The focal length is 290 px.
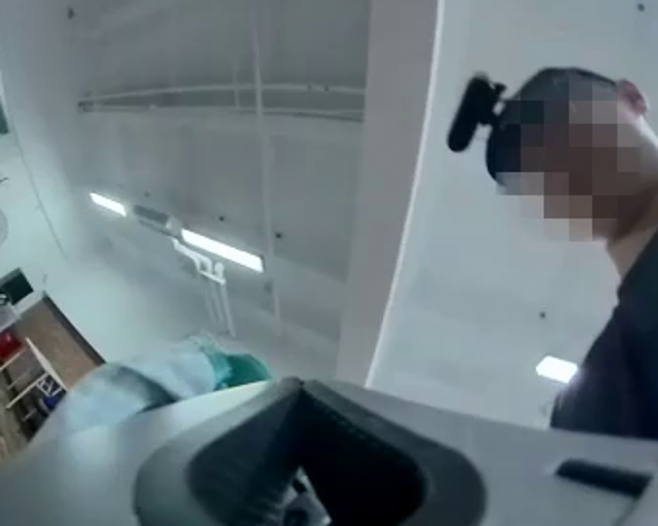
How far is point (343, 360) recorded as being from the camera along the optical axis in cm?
181.1

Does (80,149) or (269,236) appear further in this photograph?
(80,149)

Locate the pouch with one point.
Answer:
(171, 376)

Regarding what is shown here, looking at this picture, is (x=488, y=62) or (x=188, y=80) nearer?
(x=488, y=62)

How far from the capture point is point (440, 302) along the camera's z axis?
106.83 inches

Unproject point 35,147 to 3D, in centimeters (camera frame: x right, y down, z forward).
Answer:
(-467.9, -176.4, 314.5)

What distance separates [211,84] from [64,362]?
4.34 m

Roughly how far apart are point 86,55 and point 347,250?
4.91 metres

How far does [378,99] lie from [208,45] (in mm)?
2472

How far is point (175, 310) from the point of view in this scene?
4.05 meters

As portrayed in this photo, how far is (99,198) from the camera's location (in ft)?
12.06

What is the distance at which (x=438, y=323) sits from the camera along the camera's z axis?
112.43 inches

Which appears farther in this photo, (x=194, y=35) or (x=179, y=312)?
(x=179, y=312)

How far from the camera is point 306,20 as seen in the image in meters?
1.84

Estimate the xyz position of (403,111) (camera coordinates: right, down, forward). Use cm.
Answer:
(25.5, -49.9, 88.5)

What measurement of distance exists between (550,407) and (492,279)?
191.2 cm

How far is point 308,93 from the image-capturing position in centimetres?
215.1

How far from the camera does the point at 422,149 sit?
928 millimetres
